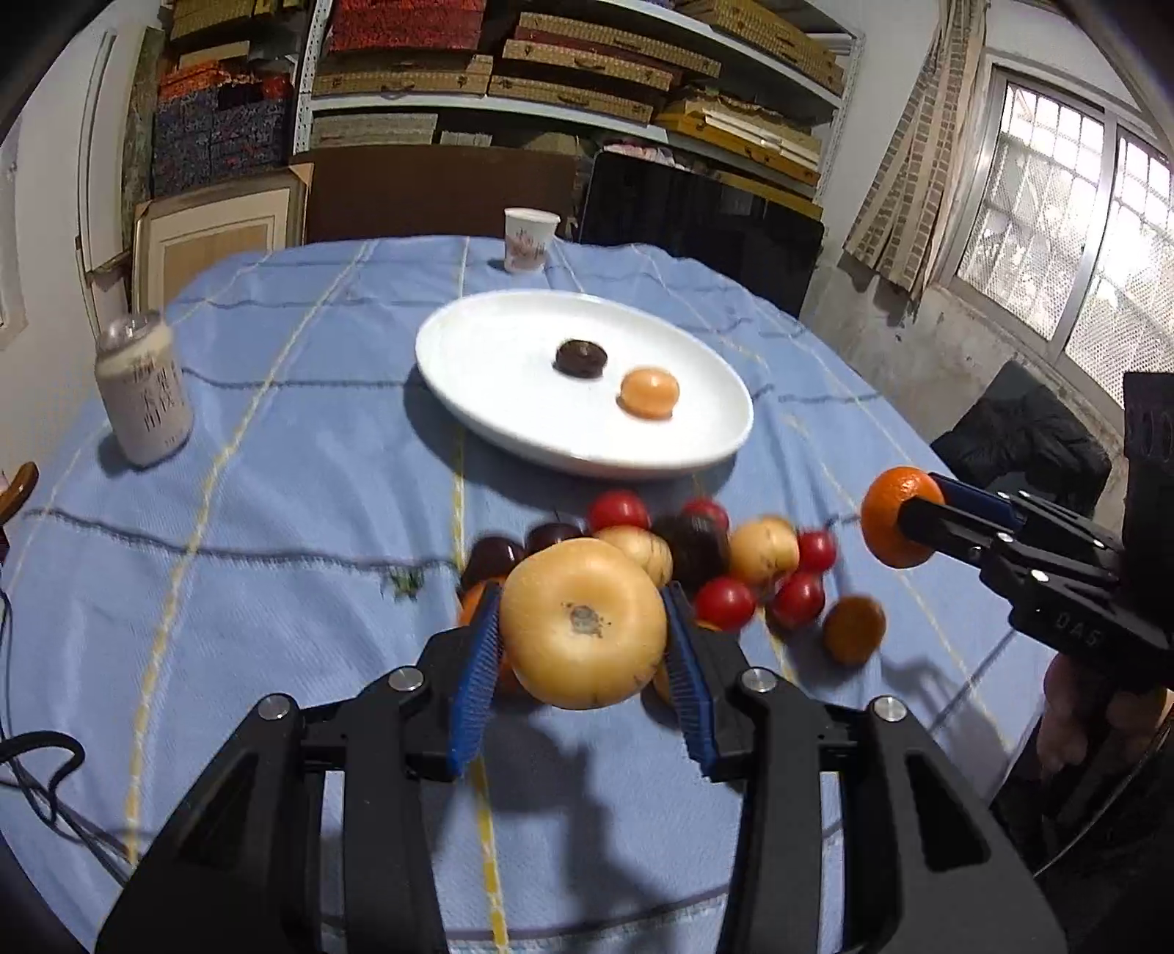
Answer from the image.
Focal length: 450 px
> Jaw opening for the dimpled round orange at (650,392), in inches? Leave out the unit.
1.7
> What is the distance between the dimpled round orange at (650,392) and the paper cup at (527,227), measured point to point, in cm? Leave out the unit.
33.4
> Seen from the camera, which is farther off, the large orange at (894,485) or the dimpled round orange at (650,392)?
dimpled round orange
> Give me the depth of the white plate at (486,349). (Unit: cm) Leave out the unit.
34.9
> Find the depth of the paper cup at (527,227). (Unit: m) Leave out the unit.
0.499
